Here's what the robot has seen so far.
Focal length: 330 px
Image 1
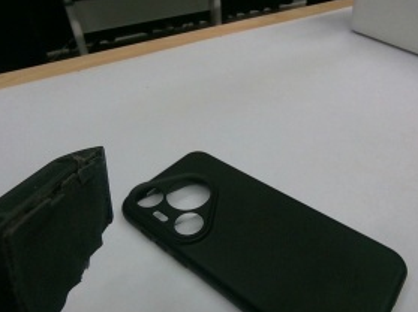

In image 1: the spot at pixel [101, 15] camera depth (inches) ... 63
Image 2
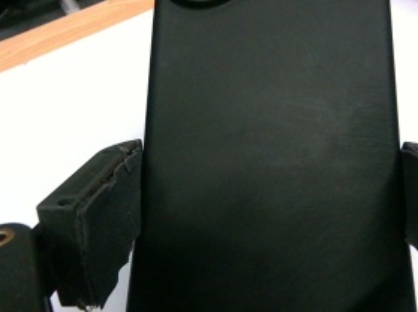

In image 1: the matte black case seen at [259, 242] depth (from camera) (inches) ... 7
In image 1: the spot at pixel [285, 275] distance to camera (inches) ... 7
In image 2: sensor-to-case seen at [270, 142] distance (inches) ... 3
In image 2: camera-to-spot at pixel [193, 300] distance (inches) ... 3
